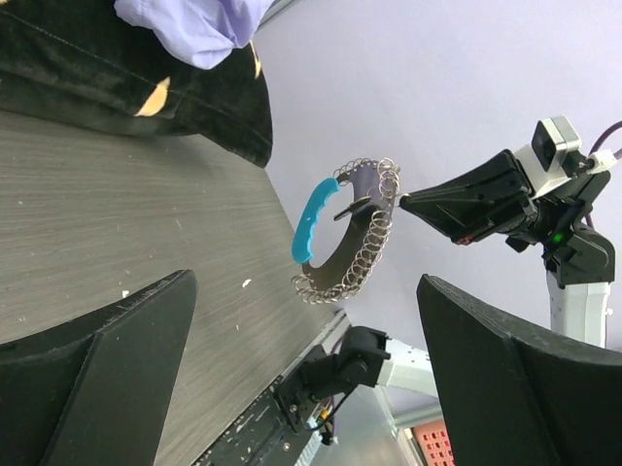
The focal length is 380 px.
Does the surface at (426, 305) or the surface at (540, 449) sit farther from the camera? The surface at (426, 305).
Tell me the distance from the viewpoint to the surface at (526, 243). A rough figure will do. 19 in.
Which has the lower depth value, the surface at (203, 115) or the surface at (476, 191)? The surface at (476, 191).
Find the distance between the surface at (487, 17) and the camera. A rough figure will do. 30 in.
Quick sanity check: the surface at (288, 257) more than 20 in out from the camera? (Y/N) Y.
